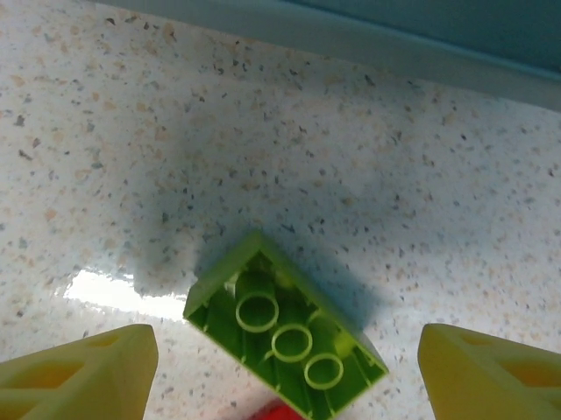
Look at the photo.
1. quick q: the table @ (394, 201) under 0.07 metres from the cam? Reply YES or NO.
NO
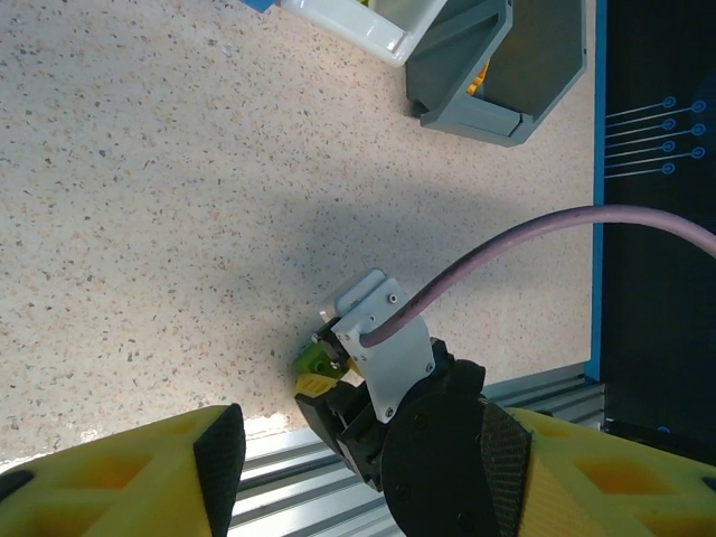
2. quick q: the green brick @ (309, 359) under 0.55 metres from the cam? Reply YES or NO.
YES
